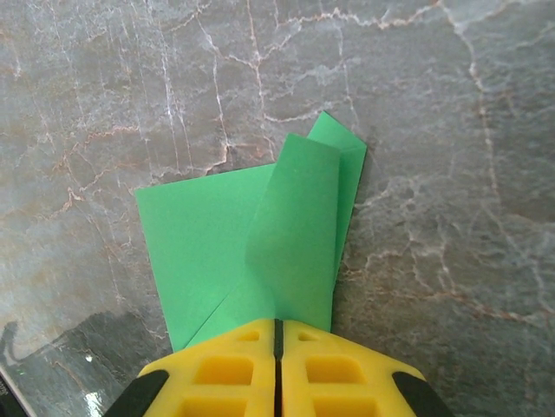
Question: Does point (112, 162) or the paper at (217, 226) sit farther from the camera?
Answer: point (112, 162)

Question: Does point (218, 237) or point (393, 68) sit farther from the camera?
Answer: point (218, 237)

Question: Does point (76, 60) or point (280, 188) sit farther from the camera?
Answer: point (76, 60)

